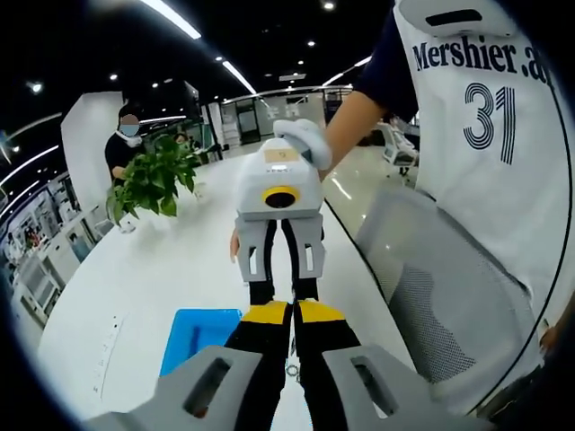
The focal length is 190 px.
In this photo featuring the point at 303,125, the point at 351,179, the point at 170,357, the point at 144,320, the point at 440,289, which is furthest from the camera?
the point at 351,179

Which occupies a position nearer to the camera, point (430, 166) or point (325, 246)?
point (430, 166)

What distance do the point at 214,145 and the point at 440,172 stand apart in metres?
1.873

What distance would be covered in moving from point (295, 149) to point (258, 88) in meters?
6.347

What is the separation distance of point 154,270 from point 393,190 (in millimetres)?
632

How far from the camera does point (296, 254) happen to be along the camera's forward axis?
0.590 feet

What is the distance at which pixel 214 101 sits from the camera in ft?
16.390

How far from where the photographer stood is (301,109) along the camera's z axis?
5370 millimetres

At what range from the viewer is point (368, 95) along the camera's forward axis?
264 millimetres

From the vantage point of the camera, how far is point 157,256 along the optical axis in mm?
482

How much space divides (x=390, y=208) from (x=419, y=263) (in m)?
0.127

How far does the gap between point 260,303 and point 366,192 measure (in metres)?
2.559

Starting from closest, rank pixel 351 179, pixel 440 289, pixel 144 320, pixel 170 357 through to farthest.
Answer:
pixel 170 357 < pixel 440 289 < pixel 144 320 < pixel 351 179

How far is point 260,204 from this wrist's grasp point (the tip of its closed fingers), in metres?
0.083

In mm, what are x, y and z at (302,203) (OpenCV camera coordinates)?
(11, -12, 158)

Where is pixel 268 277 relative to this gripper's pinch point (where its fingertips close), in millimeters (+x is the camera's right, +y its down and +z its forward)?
(-23, -3, 55)

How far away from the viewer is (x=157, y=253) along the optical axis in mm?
493

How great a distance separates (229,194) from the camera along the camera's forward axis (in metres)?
0.835

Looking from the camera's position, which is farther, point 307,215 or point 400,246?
point 400,246

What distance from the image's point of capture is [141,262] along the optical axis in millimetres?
458

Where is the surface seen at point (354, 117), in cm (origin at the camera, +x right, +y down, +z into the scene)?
(11.0, -17.0, 27.6)

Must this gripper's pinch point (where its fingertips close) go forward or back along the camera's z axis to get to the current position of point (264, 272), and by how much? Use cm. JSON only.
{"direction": "forward", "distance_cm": 5.4}

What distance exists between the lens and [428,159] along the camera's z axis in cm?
24.4

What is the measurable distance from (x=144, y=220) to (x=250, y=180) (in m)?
0.937

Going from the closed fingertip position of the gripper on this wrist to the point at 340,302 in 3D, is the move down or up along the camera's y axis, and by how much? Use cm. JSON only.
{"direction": "down", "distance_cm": 8.9}

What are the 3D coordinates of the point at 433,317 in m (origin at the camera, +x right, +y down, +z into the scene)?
(0.223, 0.155, 0.199)

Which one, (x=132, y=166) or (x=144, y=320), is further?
(x=132, y=166)
